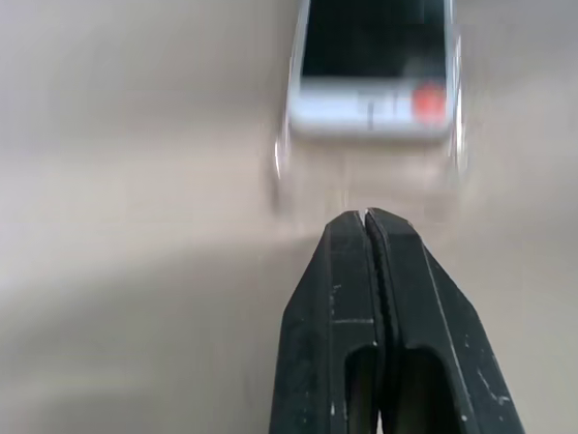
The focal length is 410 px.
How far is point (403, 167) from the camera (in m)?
0.122
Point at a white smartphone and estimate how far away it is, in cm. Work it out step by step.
Position in the image: (376, 58)
Edges: (293, 44), (459, 48)
Span in the image = √((459 − 293)² + (48 − 44)²) = 166 px
True span ≈ 5.6 cm
Depth = focal length × true span ÷ span in the image = 410 × 5.6 ÷ 166 = 13.8 cm
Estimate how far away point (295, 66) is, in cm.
13.6
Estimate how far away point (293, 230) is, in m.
0.116
